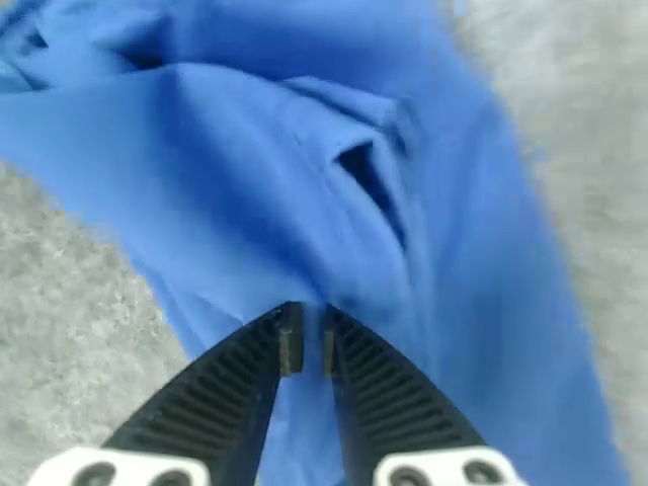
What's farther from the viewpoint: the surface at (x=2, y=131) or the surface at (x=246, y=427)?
The surface at (x=2, y=131)
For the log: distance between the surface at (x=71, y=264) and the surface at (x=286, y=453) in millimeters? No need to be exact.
About 88 mm
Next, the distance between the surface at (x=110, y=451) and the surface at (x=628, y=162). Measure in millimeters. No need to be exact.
About 140 mm
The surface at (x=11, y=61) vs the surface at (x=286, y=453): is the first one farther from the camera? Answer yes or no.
No
